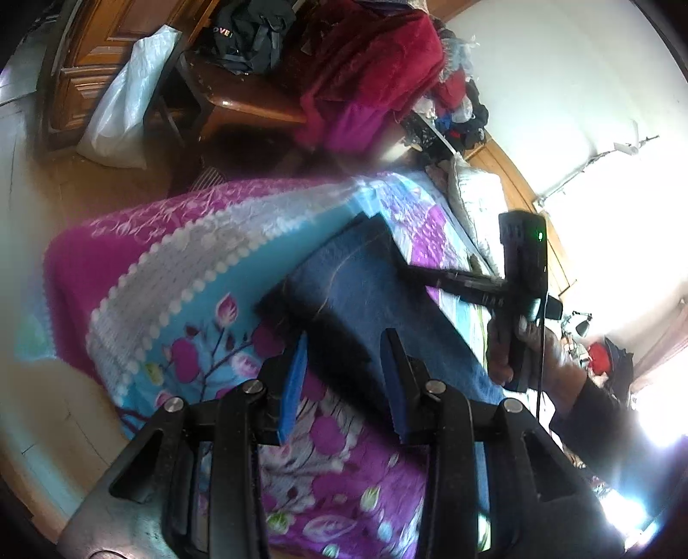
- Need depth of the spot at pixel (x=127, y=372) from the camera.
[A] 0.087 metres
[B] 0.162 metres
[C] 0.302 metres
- A
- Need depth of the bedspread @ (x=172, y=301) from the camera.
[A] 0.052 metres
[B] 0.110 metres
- B
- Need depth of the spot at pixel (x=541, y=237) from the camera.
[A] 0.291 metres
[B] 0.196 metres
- B
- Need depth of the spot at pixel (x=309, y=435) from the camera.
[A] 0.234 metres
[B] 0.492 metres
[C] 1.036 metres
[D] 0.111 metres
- D
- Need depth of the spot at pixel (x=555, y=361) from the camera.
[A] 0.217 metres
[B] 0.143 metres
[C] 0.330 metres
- A
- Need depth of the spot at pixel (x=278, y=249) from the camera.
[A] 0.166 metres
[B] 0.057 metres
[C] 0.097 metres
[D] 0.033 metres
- A
